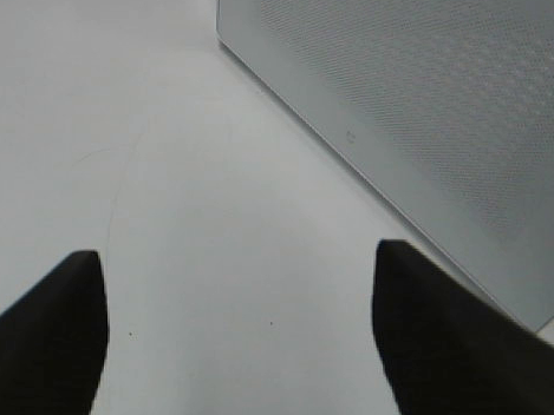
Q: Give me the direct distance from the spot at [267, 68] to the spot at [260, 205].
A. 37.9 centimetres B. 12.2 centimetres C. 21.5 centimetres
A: B
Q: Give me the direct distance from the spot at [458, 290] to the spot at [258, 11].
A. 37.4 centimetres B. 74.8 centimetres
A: A
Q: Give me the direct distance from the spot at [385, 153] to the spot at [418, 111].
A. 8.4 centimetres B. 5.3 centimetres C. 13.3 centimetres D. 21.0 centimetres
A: B
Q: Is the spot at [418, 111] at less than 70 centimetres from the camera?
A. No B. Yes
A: B
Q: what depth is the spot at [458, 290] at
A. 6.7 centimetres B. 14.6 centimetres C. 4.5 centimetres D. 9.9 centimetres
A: D
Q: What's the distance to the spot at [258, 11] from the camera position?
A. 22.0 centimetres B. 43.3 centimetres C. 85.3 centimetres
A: B
